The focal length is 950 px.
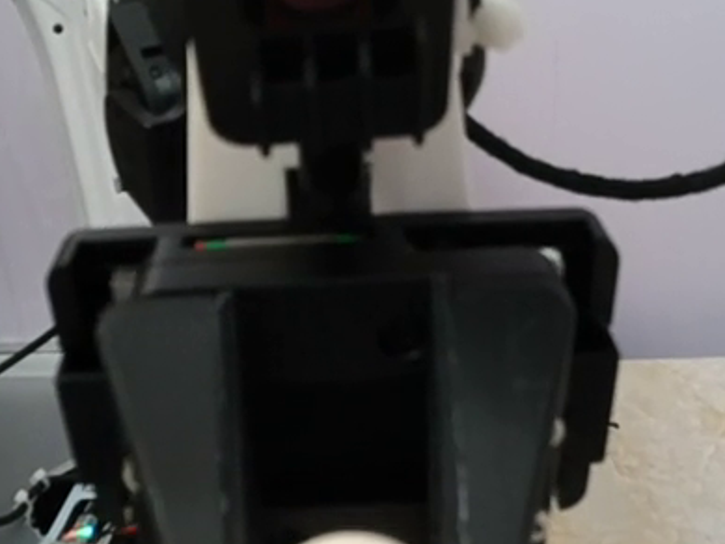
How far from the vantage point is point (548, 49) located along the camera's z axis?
0.67 meters

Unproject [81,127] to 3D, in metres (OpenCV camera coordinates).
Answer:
(-0.141, -0.074, 0.467)

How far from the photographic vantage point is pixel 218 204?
0.554ft

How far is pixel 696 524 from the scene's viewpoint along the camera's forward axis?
0.53m

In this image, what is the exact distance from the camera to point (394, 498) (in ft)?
0.57

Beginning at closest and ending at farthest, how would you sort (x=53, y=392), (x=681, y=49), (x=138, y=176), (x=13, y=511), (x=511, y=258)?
(x=511, y=258) → (x=138, y=176) → (x=13, y=511) → (x=681, y=49) → (x=53, y=392)

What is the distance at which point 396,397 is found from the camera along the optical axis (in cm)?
16.4

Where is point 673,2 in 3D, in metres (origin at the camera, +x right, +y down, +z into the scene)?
(0.220, -0.191, 0.648)

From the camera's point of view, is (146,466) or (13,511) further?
(13,511)

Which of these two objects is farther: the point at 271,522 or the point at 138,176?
the point at 138,176

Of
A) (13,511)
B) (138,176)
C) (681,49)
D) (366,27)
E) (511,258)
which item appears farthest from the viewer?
(681,49)

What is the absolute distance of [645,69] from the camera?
669 mm

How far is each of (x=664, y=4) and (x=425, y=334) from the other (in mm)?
573

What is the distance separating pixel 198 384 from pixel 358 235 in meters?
0.04

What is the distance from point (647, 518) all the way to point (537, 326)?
0.44 meters

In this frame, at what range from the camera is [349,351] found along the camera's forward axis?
154 mm

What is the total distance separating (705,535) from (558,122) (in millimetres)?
319

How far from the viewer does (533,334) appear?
14.0cm

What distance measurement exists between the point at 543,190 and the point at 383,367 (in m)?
0.58

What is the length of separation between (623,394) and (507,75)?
9.58 inches

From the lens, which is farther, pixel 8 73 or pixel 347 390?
pixel 8 73

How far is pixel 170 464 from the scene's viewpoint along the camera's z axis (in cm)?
12.6

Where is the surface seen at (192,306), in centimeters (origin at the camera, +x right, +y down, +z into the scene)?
(-2.6, 0.5, 14.4)
